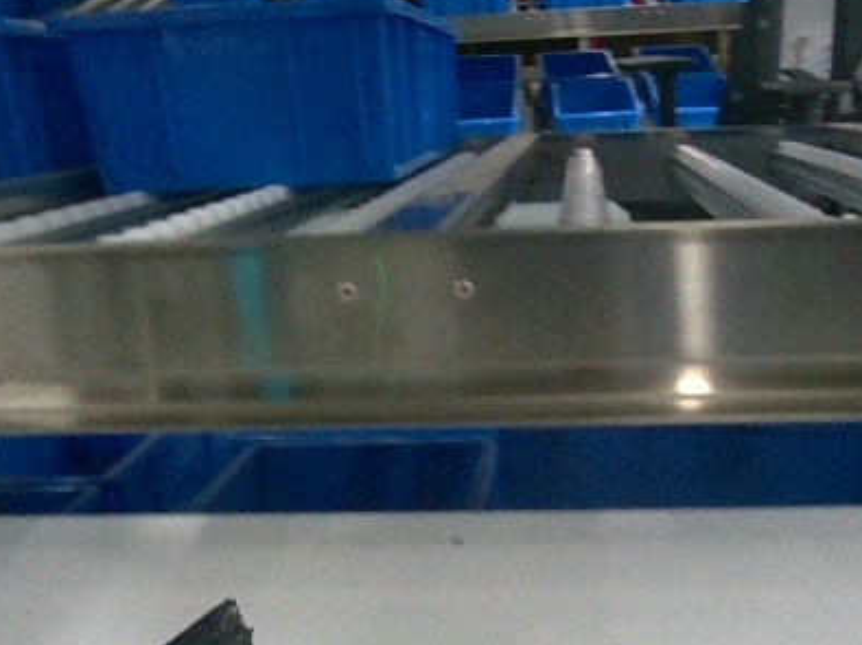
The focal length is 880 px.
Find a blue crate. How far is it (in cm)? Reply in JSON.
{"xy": [300, 95], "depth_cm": 85.9}
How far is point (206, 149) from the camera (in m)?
0.887
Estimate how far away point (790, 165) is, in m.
1.113
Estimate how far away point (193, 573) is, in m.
0.487
